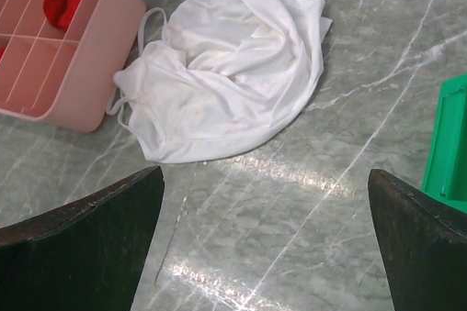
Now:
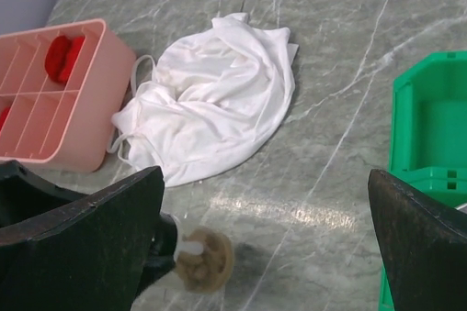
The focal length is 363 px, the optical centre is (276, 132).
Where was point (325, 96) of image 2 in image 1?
[357, 86]
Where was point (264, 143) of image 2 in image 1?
[280, 130]
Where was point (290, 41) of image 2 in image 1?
[324, 15]
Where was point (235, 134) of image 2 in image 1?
[249, 115]
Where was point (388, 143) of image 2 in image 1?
[423, 154]
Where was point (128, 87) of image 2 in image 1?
[134, 42]
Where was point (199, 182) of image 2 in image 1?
[204, 163]
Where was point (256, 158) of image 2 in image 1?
[269, 146]
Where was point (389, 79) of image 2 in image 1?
[434, 77]
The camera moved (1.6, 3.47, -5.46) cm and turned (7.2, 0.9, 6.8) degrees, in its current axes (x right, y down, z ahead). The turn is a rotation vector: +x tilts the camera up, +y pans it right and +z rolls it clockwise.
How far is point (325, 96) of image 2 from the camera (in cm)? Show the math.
Same point in image 1: (357, 86)
Lens distortion: small
Corrected for the turn = (357, 86) rotated by (-7.2, -0.9, -6.8) degrees = (347, 123)
Shift in y = 123 - 96 = 27 px
Pixels from centre = 123 - 132 = -9 px
Depth = (focal length * move down - pixels from centre * move ahead) / shift = (363 * 3.47 - (-9) * (-5.46)) / 27 = (1259.61 - 49.14) / 27 = 1210.47 / 27 = 44.8 cm
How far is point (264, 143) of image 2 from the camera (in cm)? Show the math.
Same point in image 1: (280, 130)
Lens distortion: small
Corrected for the turn = (280, 130) rotated by (-7.2, -0.9, -6.8) degrees = (277, 176)
Shift in y = 176 - 143 = 33 px
Pixels from centre = 176 - 132 = 44 px
Depth = (focal length * move down - pixels from centre * move ahead) / shift = (363 * 3.47 - 44 * (-5.46)) / 33 = (1259.61 - (-240.24)) / 33 = 1499.85 / 33 = 45.4 cm
